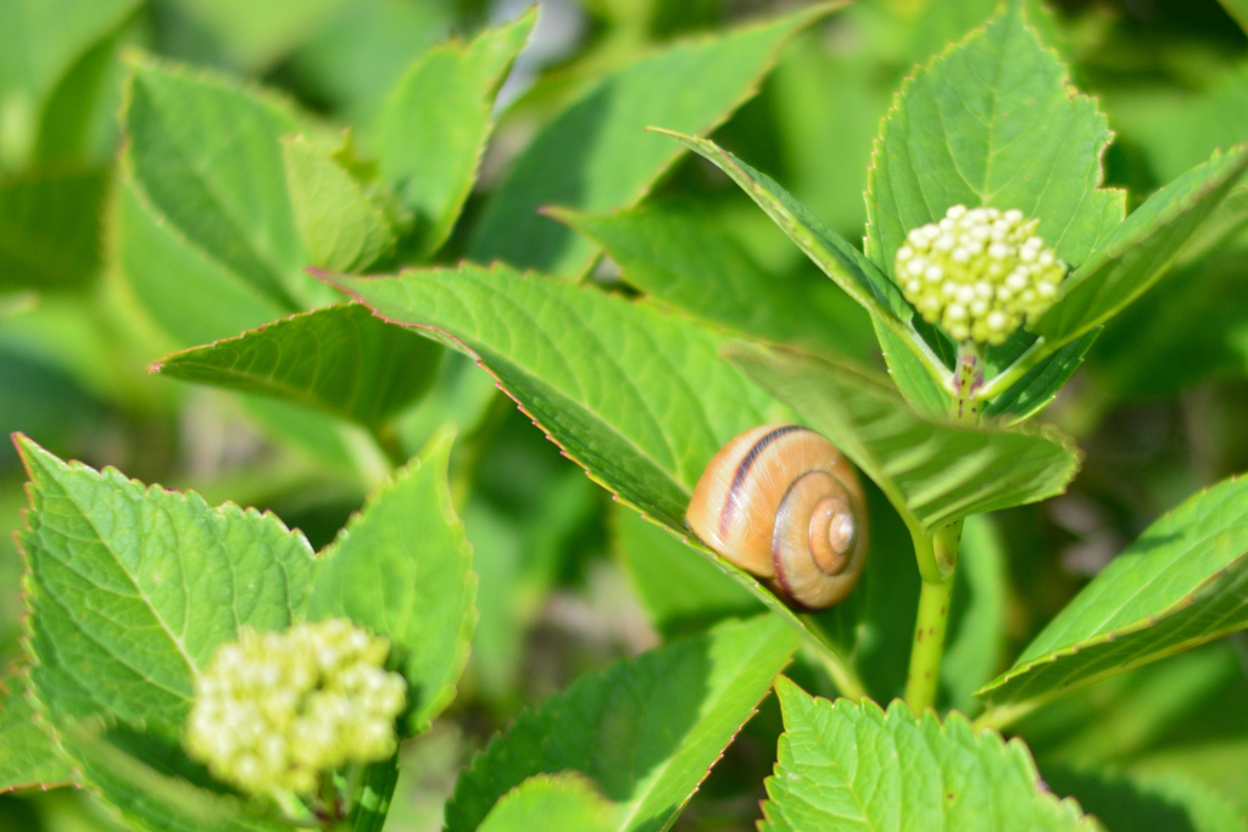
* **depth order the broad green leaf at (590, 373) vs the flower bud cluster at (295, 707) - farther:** The broad green leaf
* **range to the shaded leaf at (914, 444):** 5.7 in
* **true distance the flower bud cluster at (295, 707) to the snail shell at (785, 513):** 2.4 in
